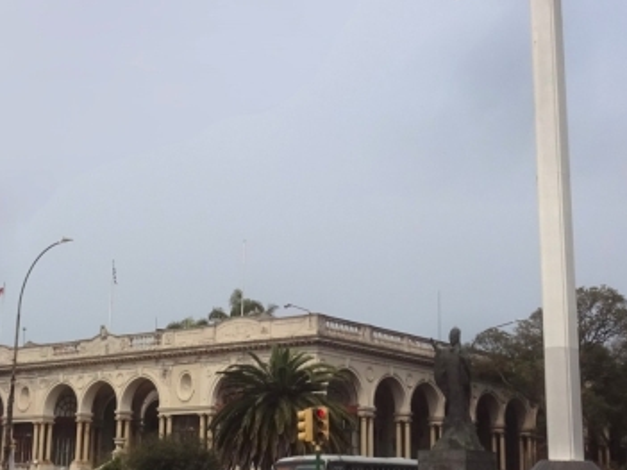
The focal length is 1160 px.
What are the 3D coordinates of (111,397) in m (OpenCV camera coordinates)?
(-12.16, 9.78, 71.02)

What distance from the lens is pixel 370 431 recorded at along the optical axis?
199 ft

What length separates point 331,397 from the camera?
56589mm

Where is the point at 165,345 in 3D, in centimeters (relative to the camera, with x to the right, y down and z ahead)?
(-821, 612, 6509)

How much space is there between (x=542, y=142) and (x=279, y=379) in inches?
897

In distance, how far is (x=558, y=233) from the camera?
98.3 ft

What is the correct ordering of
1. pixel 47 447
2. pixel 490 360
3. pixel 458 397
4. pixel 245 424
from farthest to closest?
pixel 47 447, pixel 490 360, pixel 245 424, pixel 458 397

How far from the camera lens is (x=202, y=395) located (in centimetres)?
6257

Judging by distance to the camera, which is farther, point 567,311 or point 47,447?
point 47,447

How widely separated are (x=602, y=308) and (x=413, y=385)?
12.2m

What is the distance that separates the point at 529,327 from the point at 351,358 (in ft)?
30.4

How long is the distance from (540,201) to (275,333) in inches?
1219

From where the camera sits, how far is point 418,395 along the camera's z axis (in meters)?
66.8

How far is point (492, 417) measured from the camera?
6903 cm

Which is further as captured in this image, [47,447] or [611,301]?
[47,447]

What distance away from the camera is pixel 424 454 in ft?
89.0

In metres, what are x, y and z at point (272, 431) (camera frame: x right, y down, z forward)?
(-1.73, 8.35, 49.97)

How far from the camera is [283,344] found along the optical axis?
193ft

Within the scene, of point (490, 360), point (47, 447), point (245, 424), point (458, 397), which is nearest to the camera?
point (458, 397)

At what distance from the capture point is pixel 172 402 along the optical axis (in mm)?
63710

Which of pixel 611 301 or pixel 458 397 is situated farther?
pixel 611 301

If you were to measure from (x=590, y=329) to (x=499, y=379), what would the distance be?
5.88 meters

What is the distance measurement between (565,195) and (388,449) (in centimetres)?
3708
